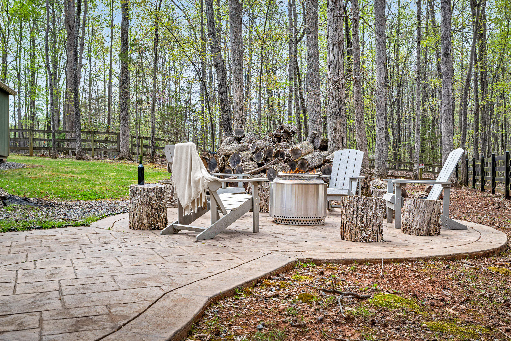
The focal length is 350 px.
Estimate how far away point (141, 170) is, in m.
4.23
